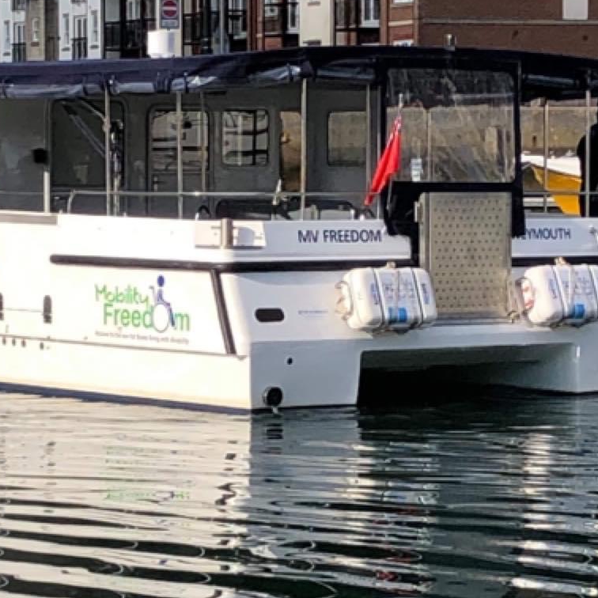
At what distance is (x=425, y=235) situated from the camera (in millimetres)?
16127

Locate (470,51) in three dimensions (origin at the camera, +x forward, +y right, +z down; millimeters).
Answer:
(16222, 1356, -1956)

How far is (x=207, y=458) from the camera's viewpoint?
45.8ft

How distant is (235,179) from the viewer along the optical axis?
18.7 m

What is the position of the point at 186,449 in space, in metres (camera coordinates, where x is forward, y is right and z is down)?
(14.34, -0.79, 1.05)

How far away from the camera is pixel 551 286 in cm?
1622

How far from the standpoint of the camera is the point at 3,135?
732 inches

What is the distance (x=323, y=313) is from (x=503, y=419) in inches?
67.4

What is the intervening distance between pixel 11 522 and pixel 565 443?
491cm

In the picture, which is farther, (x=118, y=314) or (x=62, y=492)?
(x=118, y=314)

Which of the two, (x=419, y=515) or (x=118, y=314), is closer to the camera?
(x=419, y=515)

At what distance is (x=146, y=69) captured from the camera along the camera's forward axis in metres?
16.4

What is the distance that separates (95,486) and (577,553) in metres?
3.32

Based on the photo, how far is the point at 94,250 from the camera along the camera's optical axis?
1628 cm

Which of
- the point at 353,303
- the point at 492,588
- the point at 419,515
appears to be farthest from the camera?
the point at 353,303

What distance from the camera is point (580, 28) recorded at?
69847 mm

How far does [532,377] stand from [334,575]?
7379 mm

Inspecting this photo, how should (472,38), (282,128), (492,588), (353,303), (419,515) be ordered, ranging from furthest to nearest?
(472,38), (282,128), (353,303), (419,515), (492,588)

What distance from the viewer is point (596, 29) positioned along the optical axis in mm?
69866

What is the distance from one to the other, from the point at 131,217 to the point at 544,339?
3.55 m

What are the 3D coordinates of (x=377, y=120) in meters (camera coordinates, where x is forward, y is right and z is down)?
(16.34, 0.63, -1.42)

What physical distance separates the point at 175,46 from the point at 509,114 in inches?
130

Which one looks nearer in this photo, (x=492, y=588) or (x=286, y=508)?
(x=492, y=588)
